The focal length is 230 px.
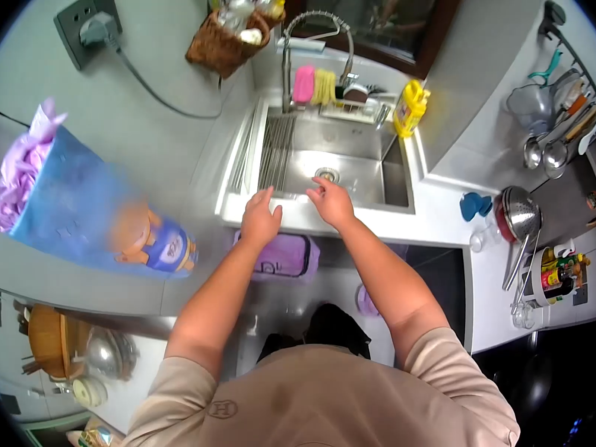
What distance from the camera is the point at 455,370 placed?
0.575ft

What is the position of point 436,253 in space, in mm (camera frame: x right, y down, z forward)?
(652, 141, 931)

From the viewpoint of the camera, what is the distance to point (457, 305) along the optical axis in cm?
67.4

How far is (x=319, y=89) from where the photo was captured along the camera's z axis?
0.679 meters

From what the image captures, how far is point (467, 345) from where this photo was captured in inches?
21.57

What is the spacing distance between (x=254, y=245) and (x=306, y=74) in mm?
580

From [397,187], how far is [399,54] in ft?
1.792

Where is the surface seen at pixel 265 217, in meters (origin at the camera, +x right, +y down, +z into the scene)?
(-0.066, -0.012, 0.457)

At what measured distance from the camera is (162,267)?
0.805 feet

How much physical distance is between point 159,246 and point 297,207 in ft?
1.721

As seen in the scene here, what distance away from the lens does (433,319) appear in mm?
268

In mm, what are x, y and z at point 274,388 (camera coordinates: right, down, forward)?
(-29, 195, 218)

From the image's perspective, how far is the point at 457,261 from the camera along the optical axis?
735mm

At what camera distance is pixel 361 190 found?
113.4 cm

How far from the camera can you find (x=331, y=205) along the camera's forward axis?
17.66 inches

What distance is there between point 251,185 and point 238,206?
7.8 centimetres

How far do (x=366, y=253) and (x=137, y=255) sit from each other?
0.336 metres
